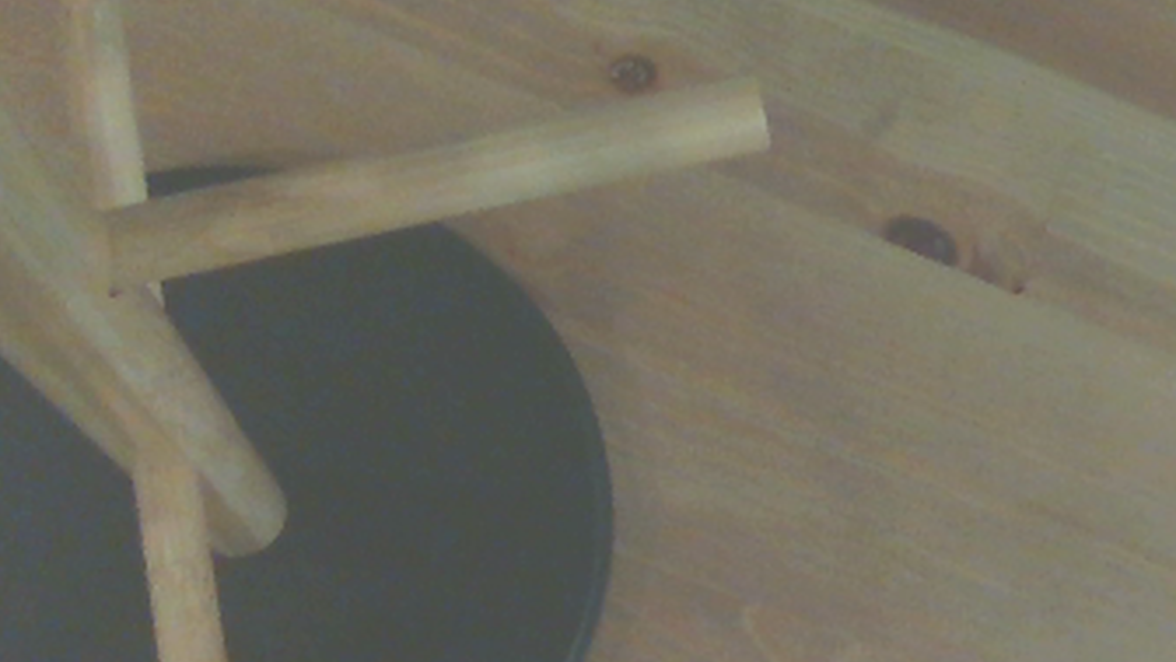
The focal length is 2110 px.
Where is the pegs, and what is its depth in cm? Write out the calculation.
Location: (425, 183)
Edges: (108, 249), (769, 111)
Apparent span = √((769 − 108)² + (249 − 111)²) = 675 px
Real span ≈ 8.0 cm
Depth = focal length × real span ÷ apparent span = 2110 × 8.0 ÷ 675 = 25.0 cm
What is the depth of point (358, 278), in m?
0.473
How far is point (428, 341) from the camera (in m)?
0.472
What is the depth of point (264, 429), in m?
0.463
